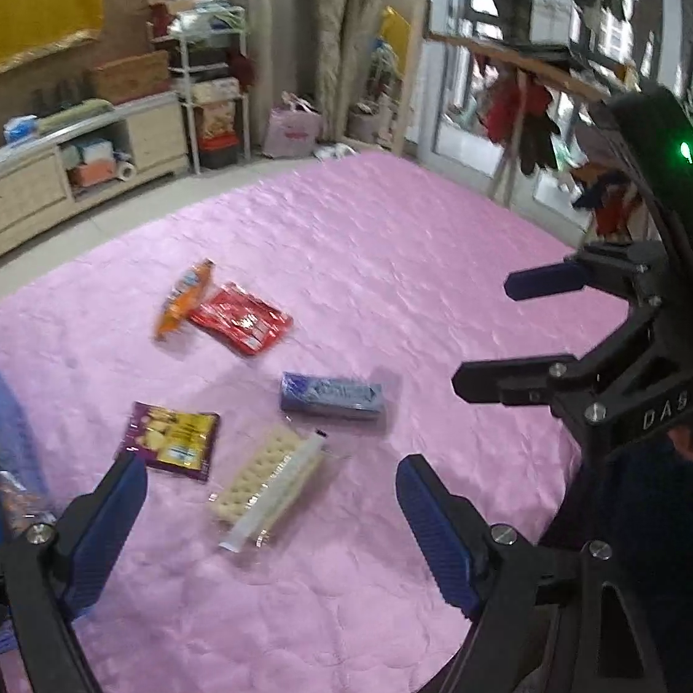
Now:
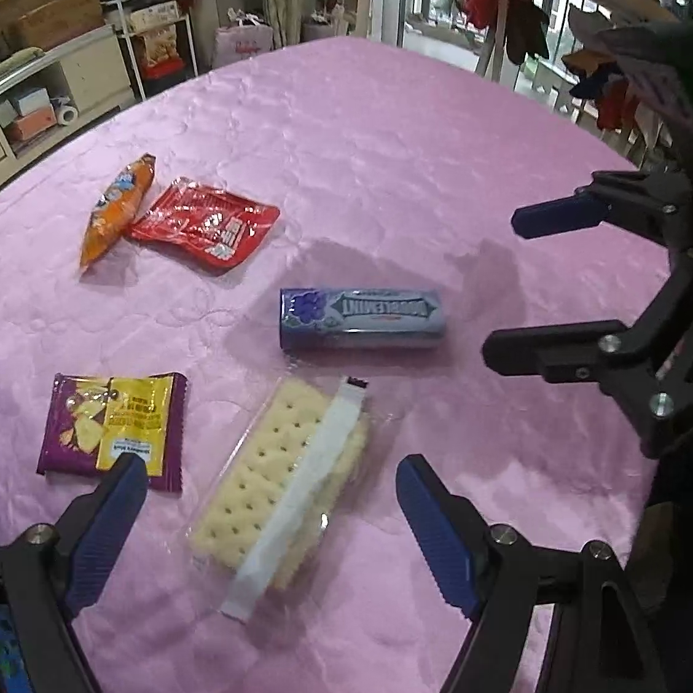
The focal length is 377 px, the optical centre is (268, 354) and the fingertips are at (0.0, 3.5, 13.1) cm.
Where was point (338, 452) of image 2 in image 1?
[301, 468]
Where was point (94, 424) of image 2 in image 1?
[159, 435]
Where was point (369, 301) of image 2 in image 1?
[336, 387]
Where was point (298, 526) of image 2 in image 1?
[272, 504]
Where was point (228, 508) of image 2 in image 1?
[234, 490]
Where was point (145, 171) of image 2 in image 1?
[206, 273]
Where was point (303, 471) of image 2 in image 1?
[279, 475]
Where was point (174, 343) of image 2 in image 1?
[216, 396]
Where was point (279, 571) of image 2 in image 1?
[257, 528]
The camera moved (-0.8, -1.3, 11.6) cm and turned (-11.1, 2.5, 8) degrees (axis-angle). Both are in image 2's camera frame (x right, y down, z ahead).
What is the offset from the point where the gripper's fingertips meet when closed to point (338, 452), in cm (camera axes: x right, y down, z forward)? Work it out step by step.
In image 1: (301, 468)
Lens distortion: small
Corrected for the turn = (301, 468) rotated by (11.1, -2.5, -8) degrees = (293, 387)
Disparity in y = 387 − 452 = -65 px
Pixels from centre = 387 − 354 = 33 px
Depth = (focal length × move down − pixels from centre × move ahead) ÷ disparity = (377 × (-1.3) − 33 × 11.6) ÷ (-65) = (-490.1 − 382.8) ÷ (-65) = -872.9 ÷ (-65) = 13.4 cm
Right of the camera ≈ 2.6 cm
Down from the camera ≈ 3.6 cm
From the fingertips = (right, down, depth) − fingertips = (2.6, 3.6, 13.4) − (0.0, 3.5, 13.1) = (2.6, 0.1, 0.3) cm
Between the fingers? maybe
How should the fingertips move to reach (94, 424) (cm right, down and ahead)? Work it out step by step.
In image 1: (159, 435)
Lens distortion: too large to triangulate
Depth ≈ 15.6 cm
Right of the camera ≈ -7.9 cm
Down from the camera ≈ 3.1 cm
From the fingertips = (right, down, depth) − fingertips = (-7.9, 3.1, 15.6) − (0.0, 3.5, 13.1) = (-7.9, -0.4, 2.5) cm
Between the fingers? no
